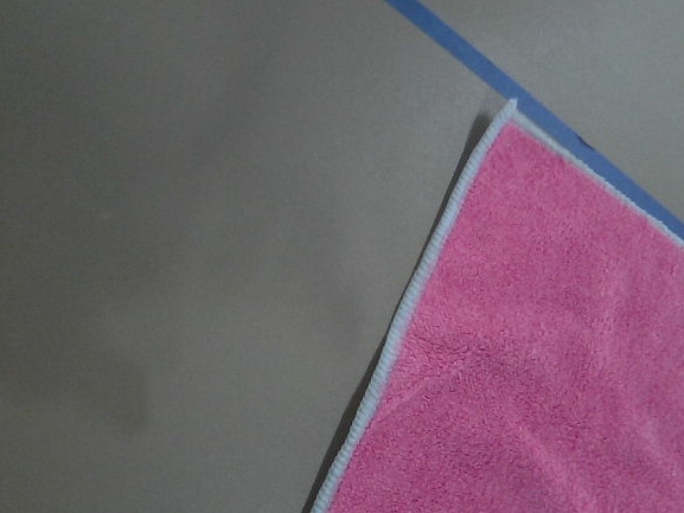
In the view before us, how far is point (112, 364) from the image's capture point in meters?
0.194

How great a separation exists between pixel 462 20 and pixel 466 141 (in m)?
0.055

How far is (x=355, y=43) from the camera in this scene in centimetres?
22.9

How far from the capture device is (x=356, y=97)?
8.99 inches

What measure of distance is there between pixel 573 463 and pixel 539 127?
6.37 inches

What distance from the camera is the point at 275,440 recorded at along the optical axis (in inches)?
8.39

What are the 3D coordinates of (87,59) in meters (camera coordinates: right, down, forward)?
(-0.088, -0.068, 0.193)

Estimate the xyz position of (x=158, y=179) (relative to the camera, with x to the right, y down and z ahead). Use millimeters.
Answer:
(-66, -28, 200)

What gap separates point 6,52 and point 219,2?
0.247ft

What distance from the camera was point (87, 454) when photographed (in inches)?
7.48

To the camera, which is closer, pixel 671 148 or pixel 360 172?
pixel 360 172

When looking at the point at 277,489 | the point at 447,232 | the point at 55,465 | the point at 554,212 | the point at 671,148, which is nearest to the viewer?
the point at 55,465

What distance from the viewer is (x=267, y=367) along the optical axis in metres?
0.213

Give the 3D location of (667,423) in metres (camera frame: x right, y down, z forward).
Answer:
(0.170, 0.087, 0.281)

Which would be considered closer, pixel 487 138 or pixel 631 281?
pixel 487 138

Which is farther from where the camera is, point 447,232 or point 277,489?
point 447,232

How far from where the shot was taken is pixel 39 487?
0.185 metres

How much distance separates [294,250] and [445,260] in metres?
0.067

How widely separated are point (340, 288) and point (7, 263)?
0.117 meters

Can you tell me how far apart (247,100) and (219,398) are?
4.48 inches

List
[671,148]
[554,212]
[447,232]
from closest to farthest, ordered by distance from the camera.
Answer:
[447,232] → [554,212] → [671,148]

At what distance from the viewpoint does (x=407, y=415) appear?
0.231 m

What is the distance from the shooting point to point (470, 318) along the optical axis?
0.240m
